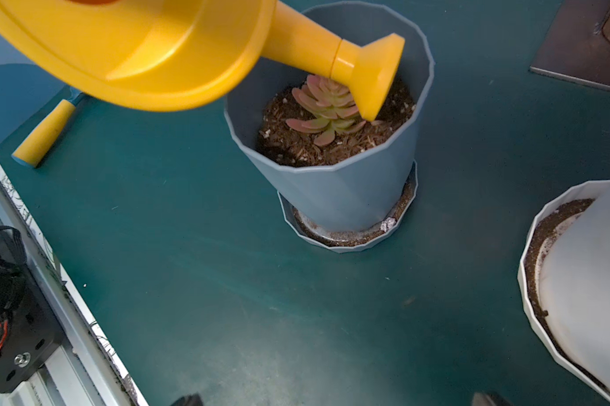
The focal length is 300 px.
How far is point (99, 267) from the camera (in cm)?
33.4
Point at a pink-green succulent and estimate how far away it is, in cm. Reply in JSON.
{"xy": [328, 111], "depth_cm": 22.3}
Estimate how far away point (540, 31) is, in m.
0.344
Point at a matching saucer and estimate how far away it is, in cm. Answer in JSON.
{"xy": [349, 238], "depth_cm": 28.5}
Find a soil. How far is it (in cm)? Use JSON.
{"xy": [302, 146], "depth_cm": 23.3}
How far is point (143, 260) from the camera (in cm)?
32.7
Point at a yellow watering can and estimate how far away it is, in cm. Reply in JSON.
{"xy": [147, 47], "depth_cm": 10.9}
